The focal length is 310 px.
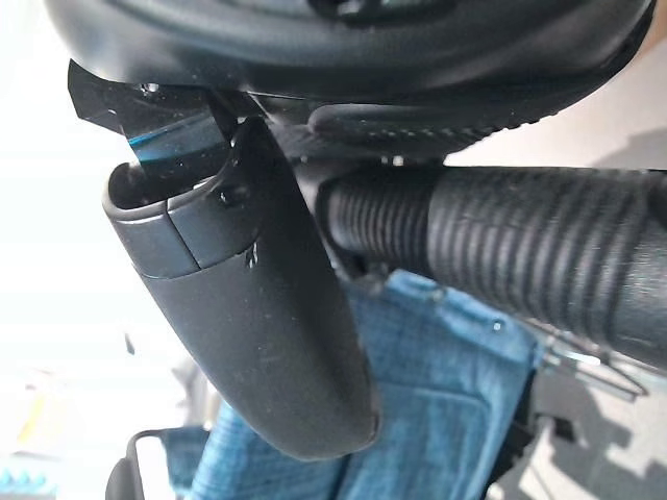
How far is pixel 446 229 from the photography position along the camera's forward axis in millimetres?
81

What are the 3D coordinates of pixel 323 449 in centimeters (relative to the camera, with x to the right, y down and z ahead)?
(-0.3, 5.6, 9.3)

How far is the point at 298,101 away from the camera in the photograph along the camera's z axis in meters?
0.063

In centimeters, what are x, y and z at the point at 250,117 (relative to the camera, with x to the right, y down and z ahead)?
(-1.7, -3.0, 6.5)

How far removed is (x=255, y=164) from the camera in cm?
6.3

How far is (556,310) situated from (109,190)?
3.78 inches

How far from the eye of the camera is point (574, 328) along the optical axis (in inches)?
2.78

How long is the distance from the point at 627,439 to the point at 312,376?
77.9 centimetres

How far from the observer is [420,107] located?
59 mm

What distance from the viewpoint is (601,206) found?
63 mm

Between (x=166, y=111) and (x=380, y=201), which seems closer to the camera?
(x=166, y=111)

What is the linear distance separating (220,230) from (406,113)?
0.140ft

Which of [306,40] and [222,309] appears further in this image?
[222,309]

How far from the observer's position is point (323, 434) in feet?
0.292

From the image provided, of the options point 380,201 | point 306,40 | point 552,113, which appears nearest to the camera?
point 306,40

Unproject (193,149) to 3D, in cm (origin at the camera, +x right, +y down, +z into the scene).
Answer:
(-2.7, -2.1, 6.0)

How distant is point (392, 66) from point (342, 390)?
0.241 ft

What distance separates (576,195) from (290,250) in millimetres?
62

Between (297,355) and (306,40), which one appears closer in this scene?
(306,40)

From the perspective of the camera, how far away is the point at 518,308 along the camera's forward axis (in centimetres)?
7.7

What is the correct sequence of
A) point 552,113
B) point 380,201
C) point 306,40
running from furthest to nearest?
point 380,201 > point 552,113 > point 306,40

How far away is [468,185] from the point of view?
0.081 metres
